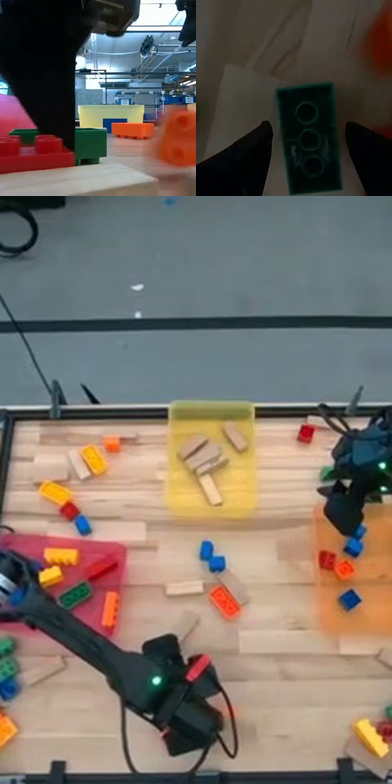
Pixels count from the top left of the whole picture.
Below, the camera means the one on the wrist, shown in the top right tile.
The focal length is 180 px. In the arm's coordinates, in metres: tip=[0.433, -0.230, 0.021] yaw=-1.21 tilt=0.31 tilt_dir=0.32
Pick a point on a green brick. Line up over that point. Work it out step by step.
Green brick: at (309, 135)
Going straight down, the gripper lands at: (311, 130)
Gap right in the image ≈ -0.002 m
Gap up in the image ≈ -0.002 m
Image right, in the arm's axes = (cos(yaw), sin(yaw)) = (cos(-1.21), sin(-1.21)) = (0.353, -0.936)
Image up, in the arm's axes = (-sin(yaw), cos(yaw)) = (0.936, 0.353)
Move = gap right × image right + gap up × image up = -0.002 × (0.353, -0.936) + (-0.002) × (0.936, 0.353) = (-0.003, 0.001) m
Target = tip + move = (0.433, -0.230) + (-0.003, 0.001) = (0.430, -0.229) m
Distance to move = √((-0.003)² + 0.001²) = 0.003 m
Lined up to begin with (within 0.02 m)? 0.003 < 0.02, so yes
